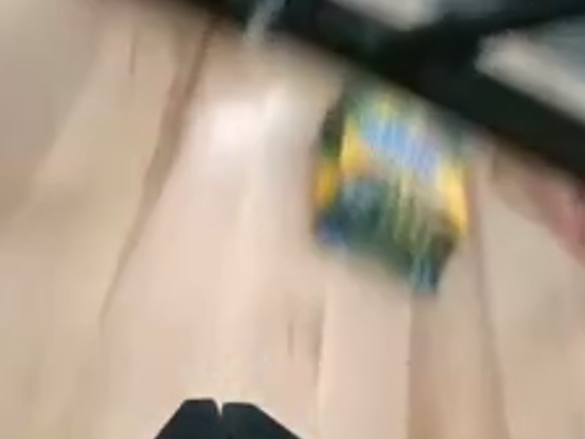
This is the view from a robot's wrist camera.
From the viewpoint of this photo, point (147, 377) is 30.1 cm away.
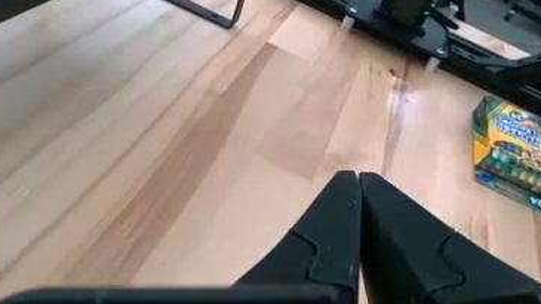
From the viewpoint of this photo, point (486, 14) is 323.0 cm away.
